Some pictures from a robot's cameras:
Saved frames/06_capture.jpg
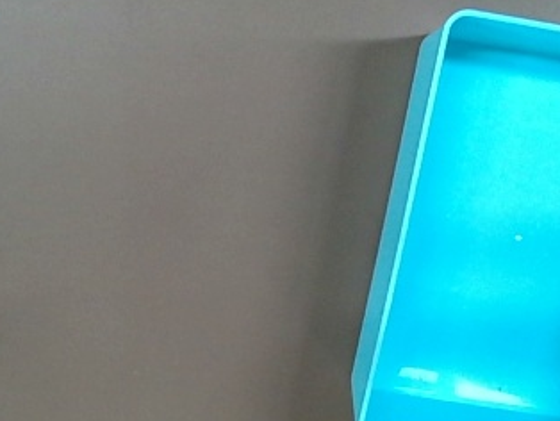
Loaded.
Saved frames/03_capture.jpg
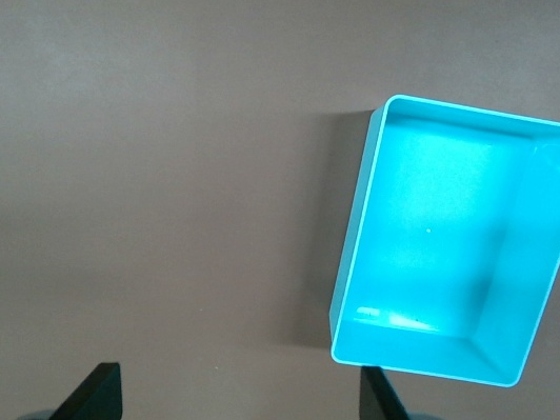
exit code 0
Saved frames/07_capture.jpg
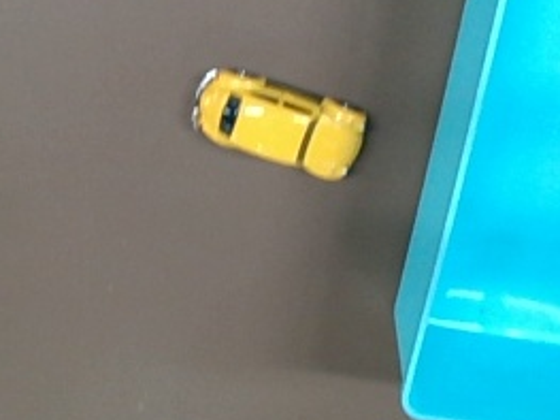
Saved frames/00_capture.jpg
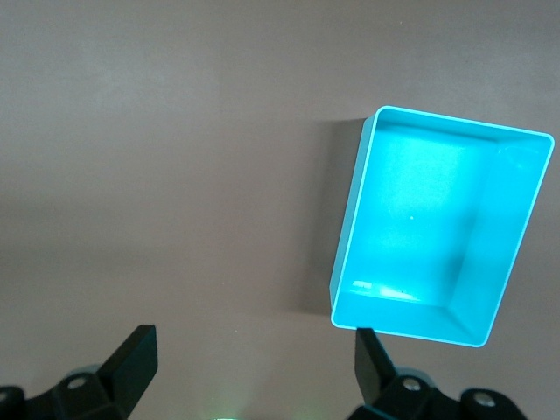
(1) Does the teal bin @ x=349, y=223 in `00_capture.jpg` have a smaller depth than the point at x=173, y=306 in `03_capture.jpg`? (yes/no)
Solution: yes
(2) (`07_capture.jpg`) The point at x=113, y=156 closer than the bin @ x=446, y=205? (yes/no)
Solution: no
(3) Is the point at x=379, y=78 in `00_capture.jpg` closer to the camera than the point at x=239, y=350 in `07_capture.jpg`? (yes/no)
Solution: yes
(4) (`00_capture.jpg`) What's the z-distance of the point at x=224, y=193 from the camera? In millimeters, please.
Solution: 554 millimeters
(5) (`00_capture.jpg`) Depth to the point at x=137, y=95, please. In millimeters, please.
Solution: 519 millimeters
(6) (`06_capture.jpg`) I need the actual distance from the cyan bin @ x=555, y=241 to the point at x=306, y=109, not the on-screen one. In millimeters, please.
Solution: 230 millimeters
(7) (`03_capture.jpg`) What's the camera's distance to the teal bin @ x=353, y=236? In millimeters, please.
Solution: 470 millimeters
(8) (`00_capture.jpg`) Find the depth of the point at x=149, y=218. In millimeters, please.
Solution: 565 millimeters
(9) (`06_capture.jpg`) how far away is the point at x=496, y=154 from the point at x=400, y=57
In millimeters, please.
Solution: 108 millimeters
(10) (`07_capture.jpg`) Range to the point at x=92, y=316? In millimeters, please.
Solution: 581 millimeters
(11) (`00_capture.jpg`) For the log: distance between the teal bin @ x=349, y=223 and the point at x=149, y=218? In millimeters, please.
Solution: 330 millimeters
